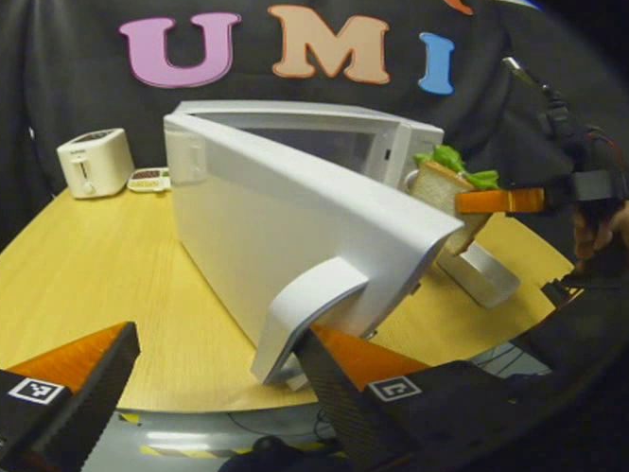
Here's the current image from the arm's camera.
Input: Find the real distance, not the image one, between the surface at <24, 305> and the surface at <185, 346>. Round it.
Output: That's roughly 25 cm.
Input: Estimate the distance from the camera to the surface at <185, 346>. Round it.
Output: 29 cm from the camera.
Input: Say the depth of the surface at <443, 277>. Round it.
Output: It's roughly 51 cm from the lens.
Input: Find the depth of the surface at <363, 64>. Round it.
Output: The depth is 75 cm.
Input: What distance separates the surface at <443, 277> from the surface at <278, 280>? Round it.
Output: My estimate is 40 cm.
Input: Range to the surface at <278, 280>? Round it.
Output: 21 cm from the camera.
